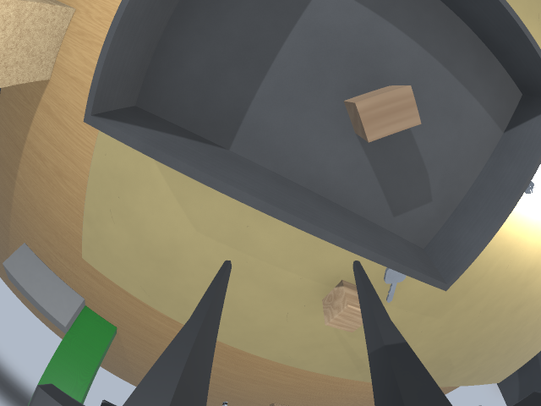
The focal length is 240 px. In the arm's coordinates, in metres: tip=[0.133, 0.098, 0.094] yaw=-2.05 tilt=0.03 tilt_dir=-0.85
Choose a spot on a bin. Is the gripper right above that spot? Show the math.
Bin: at (296, 134)
Spot straight below the gripper: (292, 202)
Error right in the picture ≈ 0.003 m
Error up in the picture ≈ 0.051 m
Picture right, in the arm's axes = (cos(yaw), sin(yaw)) = (cos(-2.05), sin(-2.05)) = (-0.461, -0.887)
Picture up, in the arm's axes = (-sin(yaw), cos(yaw)) = (0.887, -0.461)
Move = error right * picture right + error up * picture up = 0.003 * (-0.461, -0.887) + 0.051 * (0.887, -0.461) = (0.044, -0.026) m
Target = tip + move = (0.133, 0.098) + (0.044, -0.026) = (0.177, 0.072) m
Distance to move = sqrt(0.044^2 + (-0.026)^2) = 0.051 m
Lined up (within 0.02 m)? 0.051 >= 0.02, so no
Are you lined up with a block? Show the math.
Block: at (383, 112)
Spot straight below the gripper: (292, 202)
Error right in the picture ≈ 0.049 m
Error up in the picture ≈ 0.071 m
Picture right, in the arm's axes = (cos(yaw), sin(yaw)) = (cos(-2.05), sin(-2.05)) = (-0.461, -0.887)
Picture up, in the arm's axes = (-sin(yaw), cos(yaw)) = (0.887, -0.461)
Move = error right * picture right + error up * picture up = 0.049 * (-0.461, -0.887) + 0.071 * (0.887, -0.461) = (0.040, -0.076) m
Target = tip + move = (0.133, 0.098) + (0.040, -0.076) = (0.173, 0.022) m
Distance to move = sqrt(0.040^2 + (-0.076)^2) = 0.086 m
Lined up (within 0.02 m)? 0.086 >= 0.02, so no
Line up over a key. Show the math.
Key: at (392, 280)
Spot straight below the gripper: (292, 202)
Error right in the picture ≈ 0.094 m
Error up in the picture ≈ -0.083 m
Picture right, in the arm's axes = (cos(yaw), sin(yaw)) = (cos(-2.05), sin(-2.05)) = (-0.461, -0.887)
Picture up, in the arm's axes = (-sin(yaw), cos(yaw)) = (0.887, -0.461)
Move = error right * picture right + error up * picture up = 0.094 * (-0.461, -0.887) + (-0.083) * (0.887, -0.461) = (-0.117, -0.045) m
Target = tip + move = (0.133, 0.098) + (-0.117, -0.045) = (0.016, 0.053) m
Distance to move = sqrt((-0.117)^2 + (-0.045)^2) = 0.125 m
Lined up before the move (within 0.02 m)? 0.125 >= 0.02, so no
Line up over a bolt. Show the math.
Bolt: at (530, 189)
Spot straight below the gripper: (292, 202)
Error right in the picture ≈ 0.238 m
Error up in the picture ≈ 0.019 m
Picture right, in the arm's axes = (cos(yaw), sin(yaw)) = (cos(-2.05), sin(-2.05)) = (-0.461, -0.887)
Picture up, in the arm's axes = (-sin(yaw), cos(yaw)) = (0.887, -0.461)
Move = error right * picture right + error up * picture up = 0.238 * (-0.461, -0.887) + 0.019 * (0.887, -0.461) = (-0.093, -0.220) m
Target = tip + move = (0.133, 0.098) + (-0.093, -0.220) = (0.040, -0.122) m
Distance to move = sqrt((-0.093)^2 + (-0.220)^2) = 0.239 m
Lined up before the move (within 0.02 m)? 0.239 >= 0.02, so no
